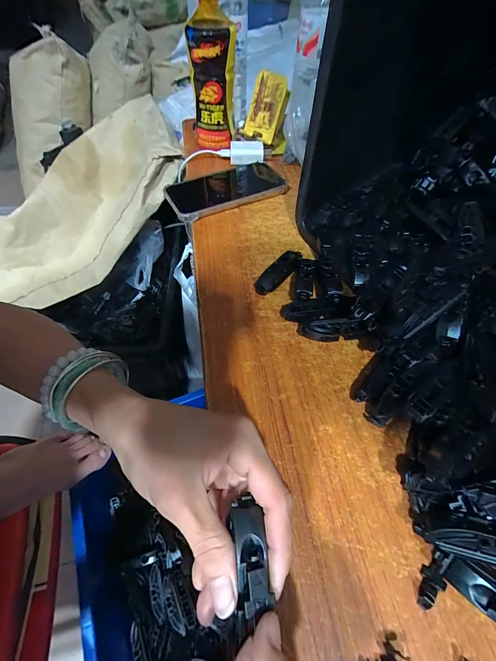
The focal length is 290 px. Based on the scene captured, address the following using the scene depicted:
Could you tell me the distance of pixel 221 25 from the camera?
1.320 feet

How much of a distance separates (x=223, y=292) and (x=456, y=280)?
216 millimetres

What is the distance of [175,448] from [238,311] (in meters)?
0.183

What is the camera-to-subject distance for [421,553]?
0.195 meters

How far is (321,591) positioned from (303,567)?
0.015 metres

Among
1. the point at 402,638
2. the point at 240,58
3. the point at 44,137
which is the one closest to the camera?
the point at 402,638

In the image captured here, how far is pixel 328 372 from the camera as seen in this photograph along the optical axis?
27.2 centimetres

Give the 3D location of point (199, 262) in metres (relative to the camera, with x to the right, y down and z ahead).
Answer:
(-0.057, -0.081, 0.350)

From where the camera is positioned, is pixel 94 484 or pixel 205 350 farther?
pixel 94 484

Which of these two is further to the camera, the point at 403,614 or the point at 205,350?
the point at 205,350

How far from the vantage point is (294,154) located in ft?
1.539

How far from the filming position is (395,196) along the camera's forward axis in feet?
1.115

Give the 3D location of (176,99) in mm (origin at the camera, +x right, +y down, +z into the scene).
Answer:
(-197, -637, 811)

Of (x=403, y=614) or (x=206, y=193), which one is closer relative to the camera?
(x=403, y=614)

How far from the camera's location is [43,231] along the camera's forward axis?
670 millimetres

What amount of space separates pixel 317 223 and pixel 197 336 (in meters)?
0.465

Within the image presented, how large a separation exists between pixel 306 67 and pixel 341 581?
680 millimetres

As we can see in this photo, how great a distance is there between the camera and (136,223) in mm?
643

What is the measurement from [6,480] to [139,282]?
1.643 feet

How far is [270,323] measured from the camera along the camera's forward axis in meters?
0.302

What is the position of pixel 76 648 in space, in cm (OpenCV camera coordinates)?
(-33.7, 62.7, 57.9)

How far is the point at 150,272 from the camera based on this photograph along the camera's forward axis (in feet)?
2.544

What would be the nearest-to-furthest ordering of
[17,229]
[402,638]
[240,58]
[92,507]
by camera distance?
1. [402,638]
2. [240,58]
3. [92,507]
4. [17,229]
